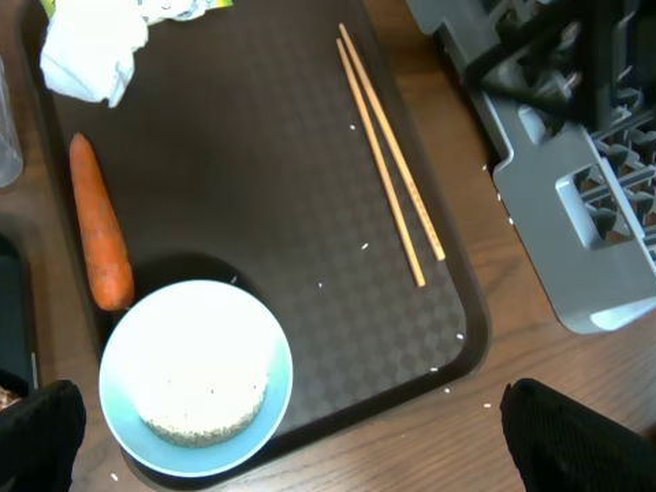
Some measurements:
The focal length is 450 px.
Determine which of the white tissue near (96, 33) and the orange carrot is farther from the gripper's fingertips and name it.
the white tissue
Moving the brown serving tray near (230, 142) horizontally to reach the orange carrot: right or left?
left
